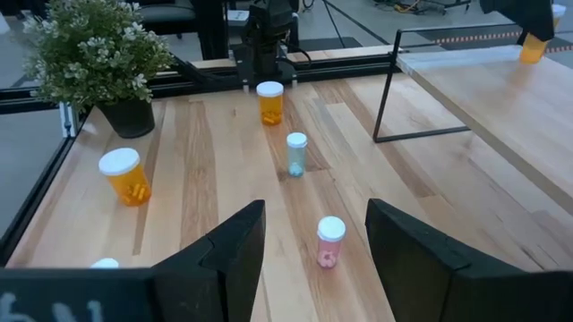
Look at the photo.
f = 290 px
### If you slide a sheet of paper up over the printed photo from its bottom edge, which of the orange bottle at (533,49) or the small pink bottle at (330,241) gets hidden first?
the small pink bottle

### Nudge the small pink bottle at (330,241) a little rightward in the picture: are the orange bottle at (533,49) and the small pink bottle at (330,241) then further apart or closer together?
closer together

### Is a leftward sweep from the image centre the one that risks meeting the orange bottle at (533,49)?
no

